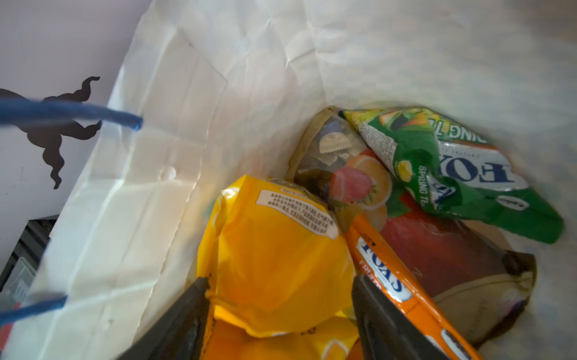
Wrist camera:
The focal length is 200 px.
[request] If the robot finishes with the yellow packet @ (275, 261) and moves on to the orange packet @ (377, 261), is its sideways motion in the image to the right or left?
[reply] Right.
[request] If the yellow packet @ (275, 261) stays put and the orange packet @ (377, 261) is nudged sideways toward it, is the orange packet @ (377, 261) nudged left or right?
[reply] Left.
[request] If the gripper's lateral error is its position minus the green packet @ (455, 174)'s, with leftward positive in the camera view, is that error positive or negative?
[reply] Positive.
